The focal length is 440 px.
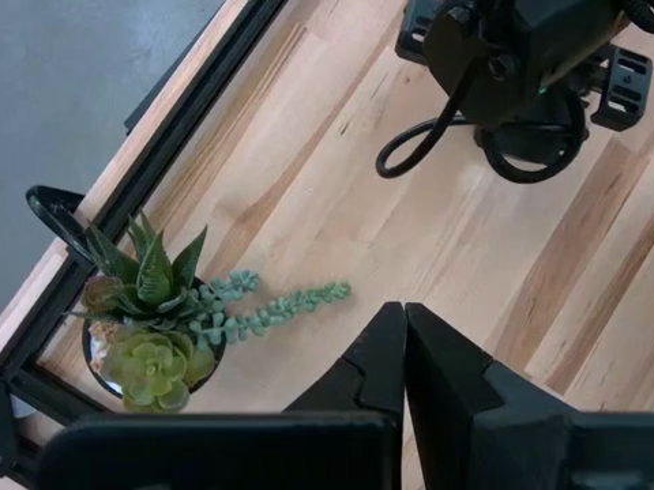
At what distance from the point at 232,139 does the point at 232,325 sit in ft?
0.53

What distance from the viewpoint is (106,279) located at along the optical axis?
309mm

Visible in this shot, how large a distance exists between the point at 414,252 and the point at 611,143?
21.3 cm

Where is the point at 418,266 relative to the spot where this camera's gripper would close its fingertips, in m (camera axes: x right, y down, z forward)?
(0.061, -0.001, 0.276)

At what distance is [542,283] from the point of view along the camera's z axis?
0.38m

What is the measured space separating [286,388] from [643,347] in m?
0.33

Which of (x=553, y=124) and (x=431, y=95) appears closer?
(x=553, y=124)

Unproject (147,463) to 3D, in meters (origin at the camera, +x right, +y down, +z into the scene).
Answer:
(-0.014, 0.018, 0.037)

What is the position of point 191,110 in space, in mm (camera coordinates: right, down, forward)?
(-115, -115, 392)

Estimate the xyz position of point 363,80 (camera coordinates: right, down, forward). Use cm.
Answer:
(3.3, -14.6, 39.1)

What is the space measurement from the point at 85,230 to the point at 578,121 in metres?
0.38

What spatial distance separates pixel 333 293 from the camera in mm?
380

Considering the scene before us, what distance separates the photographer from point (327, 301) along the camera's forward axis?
1.252 ft

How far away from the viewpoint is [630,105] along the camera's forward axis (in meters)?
0.29

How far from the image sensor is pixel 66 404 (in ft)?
1.23

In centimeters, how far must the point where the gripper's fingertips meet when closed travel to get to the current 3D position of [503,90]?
16.1

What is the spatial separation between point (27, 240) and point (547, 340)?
1.41m

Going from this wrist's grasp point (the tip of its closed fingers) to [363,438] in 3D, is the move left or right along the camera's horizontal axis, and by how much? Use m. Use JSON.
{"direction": "left", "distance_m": 0.018}

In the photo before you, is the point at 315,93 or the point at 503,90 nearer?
the point at 503,90

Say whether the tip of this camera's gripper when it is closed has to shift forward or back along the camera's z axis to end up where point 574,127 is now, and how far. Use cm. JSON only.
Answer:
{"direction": "forward", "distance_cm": 16.0}

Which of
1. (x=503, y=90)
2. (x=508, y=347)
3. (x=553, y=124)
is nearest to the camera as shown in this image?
(x=503, y=90)

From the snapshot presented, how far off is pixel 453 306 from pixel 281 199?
17.7cm

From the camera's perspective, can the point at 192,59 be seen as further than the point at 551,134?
Yes

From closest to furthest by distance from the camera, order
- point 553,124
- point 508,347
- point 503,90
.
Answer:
1. point 503,90
2. point 553,124
3. point 508,347

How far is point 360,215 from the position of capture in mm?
386

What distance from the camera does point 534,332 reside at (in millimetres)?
379

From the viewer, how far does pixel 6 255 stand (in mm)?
1325
